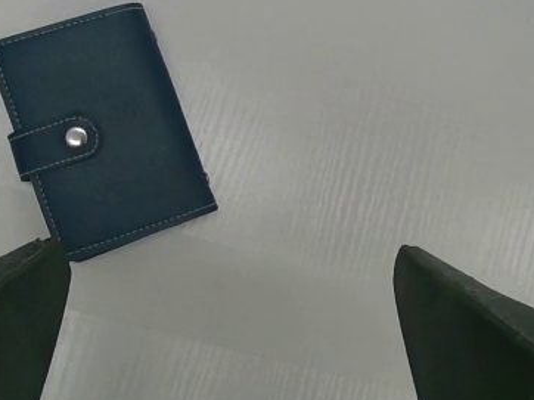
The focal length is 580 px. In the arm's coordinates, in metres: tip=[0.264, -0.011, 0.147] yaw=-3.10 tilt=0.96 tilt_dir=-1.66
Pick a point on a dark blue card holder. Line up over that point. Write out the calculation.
Dark blue card holder: pixel (103, 149)
Where the gripper would land: (183, 238)
Gap right in the picture ≈ -0.037 m
Gap up in the picture ≈ 0.040 m
Picture right, in the arm's axes = (cos(yaw), sin(yaw)) = (cos(-3.10), sin(-3.10)) = (-0.999, -0.042)
Picture up, in the arm's axes = (-sin(yaw), cos(yaw)) = (0.042, -0.999)
Move = gap right * picture right + gap up * picture up = -0.037 * (-0.999, -0.042) + 0.040 * (0.042, -0.999) = (0.039, -0.038) m
Target = tip + move = (0.264, -0.011) + (0.039, -0.038) = (0.303, -0.049) m
Distance to move = sqrt(0.039^2 + (-0.038)^2) = 0.054 m
Lined up to begin with (within 0.02 m)? 0.054 >= 0.02, so no
